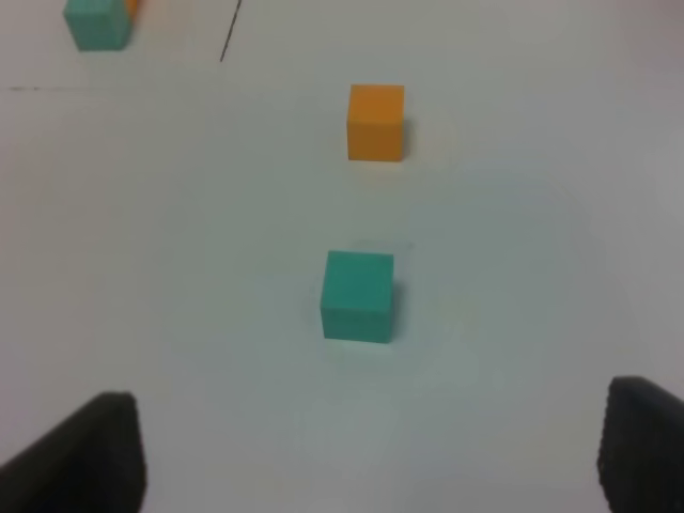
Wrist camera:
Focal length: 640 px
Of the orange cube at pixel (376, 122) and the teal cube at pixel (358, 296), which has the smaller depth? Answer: The teal cube.
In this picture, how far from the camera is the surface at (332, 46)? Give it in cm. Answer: 57.8 cm.
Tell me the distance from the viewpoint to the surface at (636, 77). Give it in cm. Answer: 53.2 cm.
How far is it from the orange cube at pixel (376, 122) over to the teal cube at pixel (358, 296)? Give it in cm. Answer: 14.7 cm.
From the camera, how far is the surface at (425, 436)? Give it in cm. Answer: 35.2 cm.
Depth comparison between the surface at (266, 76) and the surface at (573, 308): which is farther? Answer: The surface at (266, 76).
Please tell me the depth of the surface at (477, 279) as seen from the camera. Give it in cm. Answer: 41.5 cm.
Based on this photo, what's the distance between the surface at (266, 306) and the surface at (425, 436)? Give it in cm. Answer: 12.9 cm.
